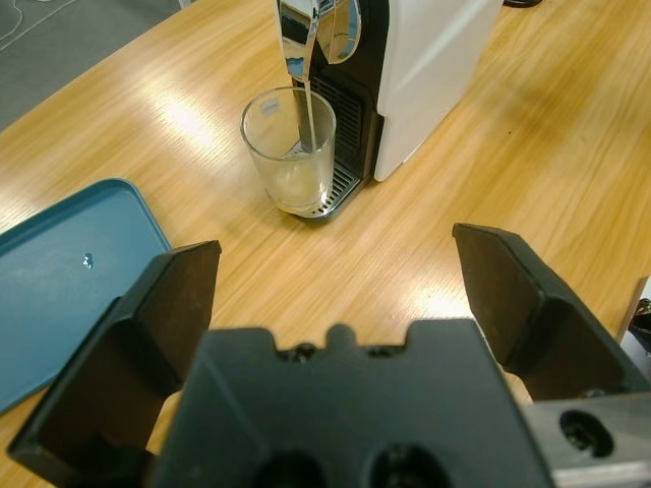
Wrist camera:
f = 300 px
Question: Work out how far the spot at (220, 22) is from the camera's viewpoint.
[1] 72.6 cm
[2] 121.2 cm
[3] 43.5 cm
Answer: [3] 43.5 cm

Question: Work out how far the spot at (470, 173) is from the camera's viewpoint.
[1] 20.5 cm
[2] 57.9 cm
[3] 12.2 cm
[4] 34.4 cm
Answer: [4] 34.4 cm

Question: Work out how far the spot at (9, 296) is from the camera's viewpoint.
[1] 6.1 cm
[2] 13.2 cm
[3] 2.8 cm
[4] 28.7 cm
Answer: [4] 28.7 cm

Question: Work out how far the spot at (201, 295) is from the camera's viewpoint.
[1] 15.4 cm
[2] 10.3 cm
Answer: [2] 10.3 cm

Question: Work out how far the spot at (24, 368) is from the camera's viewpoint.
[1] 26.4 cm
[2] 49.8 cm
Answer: [1] 26.4 cm

